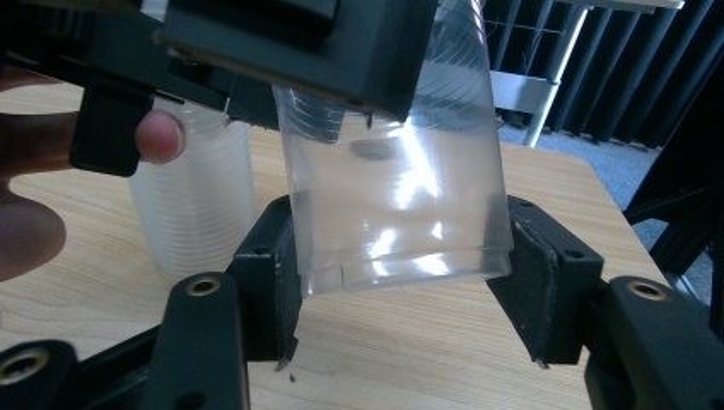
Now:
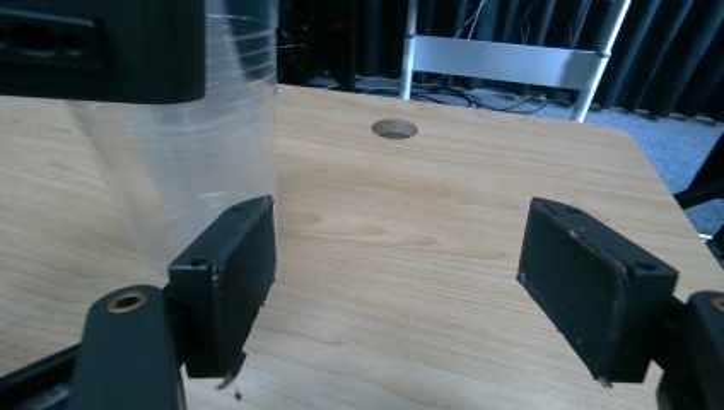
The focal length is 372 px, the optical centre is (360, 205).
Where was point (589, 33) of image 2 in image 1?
[541, 62]
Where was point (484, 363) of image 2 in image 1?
[474, 388]
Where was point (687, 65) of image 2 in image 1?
[623, 96]
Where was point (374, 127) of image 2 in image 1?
[352, 147]
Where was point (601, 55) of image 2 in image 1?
[552, 83]
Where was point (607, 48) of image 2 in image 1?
[557, 77]
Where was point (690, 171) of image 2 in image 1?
[628, 192]
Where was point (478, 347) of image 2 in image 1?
[468, 372]
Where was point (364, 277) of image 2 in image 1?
[353, 303]
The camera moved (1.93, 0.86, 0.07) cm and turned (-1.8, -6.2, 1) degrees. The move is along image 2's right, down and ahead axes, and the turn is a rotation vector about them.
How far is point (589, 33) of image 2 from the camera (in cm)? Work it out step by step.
Same point in image 1: (541, 62)
Lens distortion: small
Without the rotation = (541, 62) rotated by (1.8, 6.2, -1) degrees = (594, 35)
Disparity in x = 594 − 589 = 5 px, too small to triangulate
Depth by eye ≈ 172.0 cm
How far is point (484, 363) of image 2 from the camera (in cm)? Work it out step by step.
Same point in image 1: (474, 388)
Lens distortion: small
Without the rotation = (474, 388) rotated by (1.8, 6.2, -1) degrees = (521, 378)
Disparity in x = 521 − 484 = 37 px
Pixels from centre = 521 − 360 = 161 px
Depth = (focal length × move right − pixels from centre × move ahead) ÷ disparity = (372 × 1.93 − 161 × 0.07) ÷ 37 = (717.96 − 11.27) ÷ 37 = 706.69 ÷ 37 = 19.1 cm
